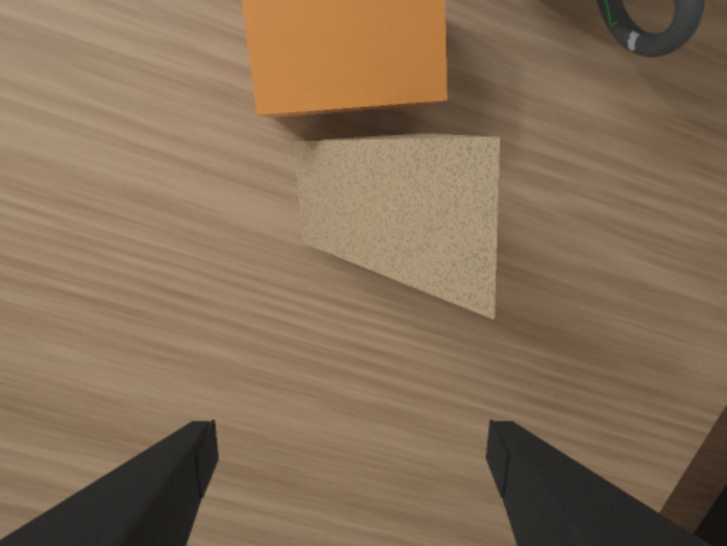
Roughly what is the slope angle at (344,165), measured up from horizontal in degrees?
60 degrees

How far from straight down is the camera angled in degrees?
17 degrees

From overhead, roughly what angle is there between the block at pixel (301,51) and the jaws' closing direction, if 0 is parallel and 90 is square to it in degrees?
5 degrees

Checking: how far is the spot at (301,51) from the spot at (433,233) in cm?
10.4 centimetres

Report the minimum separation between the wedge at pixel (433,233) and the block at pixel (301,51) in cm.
1.3 centimetres

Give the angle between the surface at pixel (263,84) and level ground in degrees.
0 degrees

